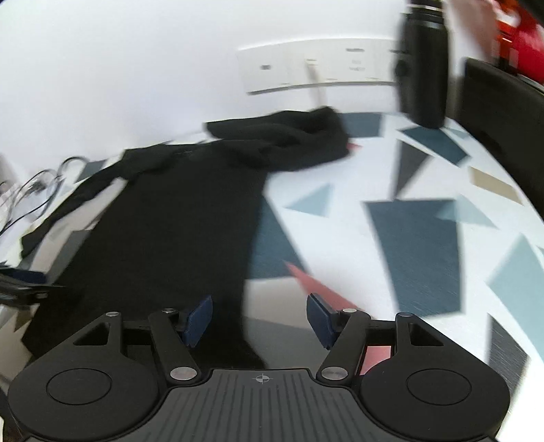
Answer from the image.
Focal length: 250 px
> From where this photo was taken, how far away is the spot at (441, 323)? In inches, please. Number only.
6.1
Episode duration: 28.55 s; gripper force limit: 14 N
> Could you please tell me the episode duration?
28.55 s
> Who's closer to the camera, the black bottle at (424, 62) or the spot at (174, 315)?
spot at (174, 315)
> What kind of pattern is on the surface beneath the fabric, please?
Colourful geometric shapes on white
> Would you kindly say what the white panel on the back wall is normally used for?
Plugging in electrical devices
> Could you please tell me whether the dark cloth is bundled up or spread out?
The dark cloth is mostly spread out.
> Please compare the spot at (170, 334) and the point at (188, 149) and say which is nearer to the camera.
spot at (170, 334)
